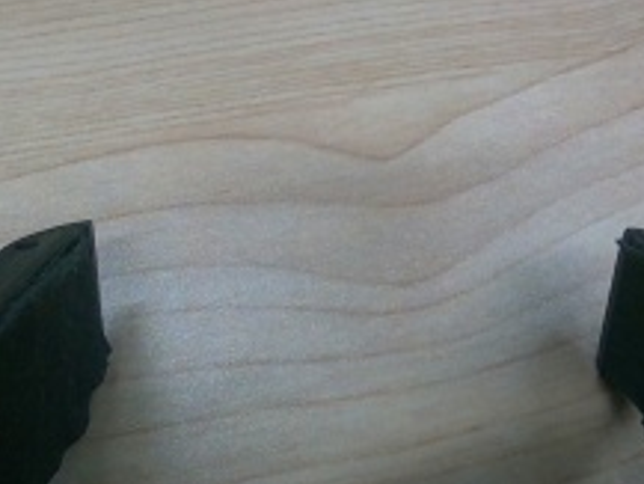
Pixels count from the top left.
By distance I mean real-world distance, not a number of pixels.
The vector from point (609, 423) to point (526, 164) has a length of 5.7 cm.
Point (182, 179) is at a depth of 13.9 cm.
Point (333, 197) lies at a distance from point (437, 179) of about 2.3 cm.
The camera is separated from point (609, 423) by 12.3 cm.
Point (526, 164) has a depth from the camera of 14.6 cm.
